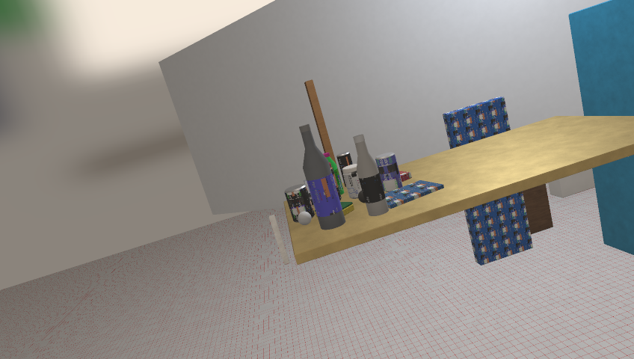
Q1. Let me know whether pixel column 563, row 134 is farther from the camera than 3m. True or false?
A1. False.

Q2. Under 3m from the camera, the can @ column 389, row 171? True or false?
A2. True.

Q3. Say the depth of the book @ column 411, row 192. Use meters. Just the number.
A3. 1.20

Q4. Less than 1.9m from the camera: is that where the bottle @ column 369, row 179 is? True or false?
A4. True.

